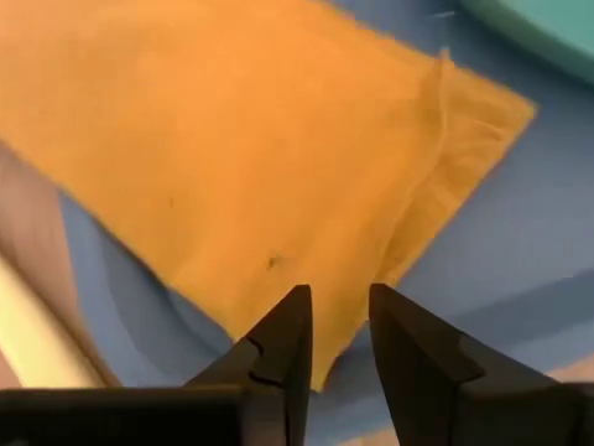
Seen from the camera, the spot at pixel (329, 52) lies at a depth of 14.7 cm.
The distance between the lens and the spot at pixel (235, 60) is 14.8 cm.
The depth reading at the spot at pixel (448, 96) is 14.1 cm.
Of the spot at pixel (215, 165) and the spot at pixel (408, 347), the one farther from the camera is the spot at pixel (215, 165).
